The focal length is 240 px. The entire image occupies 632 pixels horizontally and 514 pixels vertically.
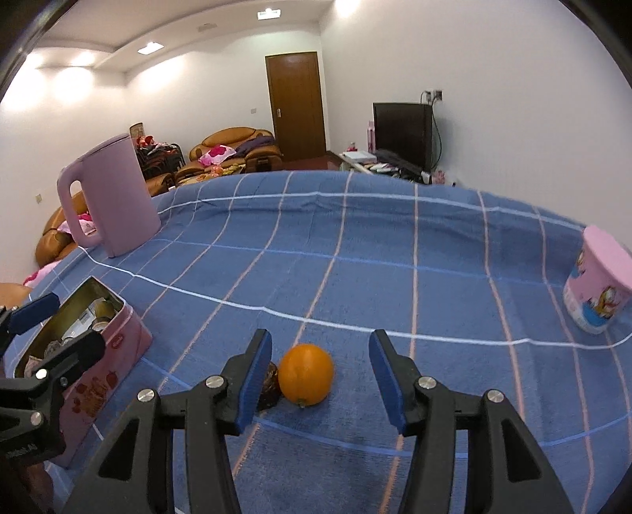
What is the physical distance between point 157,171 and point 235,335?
412.0cm

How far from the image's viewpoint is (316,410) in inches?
5.48

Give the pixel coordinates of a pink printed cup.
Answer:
(600,288)

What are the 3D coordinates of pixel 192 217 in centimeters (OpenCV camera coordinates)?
(-22.6, -9.7, 38.3)

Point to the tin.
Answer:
(113, 361)

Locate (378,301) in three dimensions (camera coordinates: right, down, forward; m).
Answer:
(0.054, 0.026, 0.212)

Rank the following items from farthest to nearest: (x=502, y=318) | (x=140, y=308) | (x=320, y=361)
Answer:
(x=140, y=308), (x=502, y=318), (x=320, y=361)

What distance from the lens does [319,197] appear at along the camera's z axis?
30.6 centimetres

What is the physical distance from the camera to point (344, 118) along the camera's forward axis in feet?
9.600

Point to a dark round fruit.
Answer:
(269, 385)

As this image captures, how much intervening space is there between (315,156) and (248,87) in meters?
1.798

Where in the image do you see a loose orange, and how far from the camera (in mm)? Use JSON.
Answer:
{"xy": [306, 373], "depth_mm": 133}

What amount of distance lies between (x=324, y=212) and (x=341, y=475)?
10.91 inches

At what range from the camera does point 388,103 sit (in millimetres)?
1430

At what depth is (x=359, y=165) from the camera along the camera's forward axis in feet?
5.931

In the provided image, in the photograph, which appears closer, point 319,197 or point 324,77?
point 319,197

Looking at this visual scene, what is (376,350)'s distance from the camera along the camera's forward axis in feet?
0.332

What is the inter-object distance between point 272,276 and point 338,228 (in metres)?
0.100

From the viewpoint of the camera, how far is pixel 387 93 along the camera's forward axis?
65.77 inches

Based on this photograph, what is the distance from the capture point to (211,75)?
275.6 centimetres
